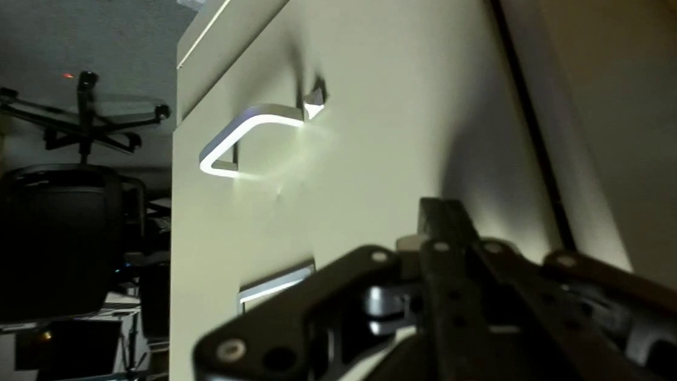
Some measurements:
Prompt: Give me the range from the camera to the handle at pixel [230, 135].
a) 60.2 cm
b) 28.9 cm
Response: b

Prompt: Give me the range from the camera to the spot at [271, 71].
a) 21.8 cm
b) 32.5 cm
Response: b

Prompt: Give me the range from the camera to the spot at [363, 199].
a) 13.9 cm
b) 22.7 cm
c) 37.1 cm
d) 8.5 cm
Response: b

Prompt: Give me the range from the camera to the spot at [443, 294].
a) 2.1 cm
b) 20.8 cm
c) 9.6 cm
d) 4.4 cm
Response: c

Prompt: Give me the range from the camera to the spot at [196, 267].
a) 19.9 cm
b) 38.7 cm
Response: b

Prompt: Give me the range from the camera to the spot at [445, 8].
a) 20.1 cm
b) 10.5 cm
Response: a

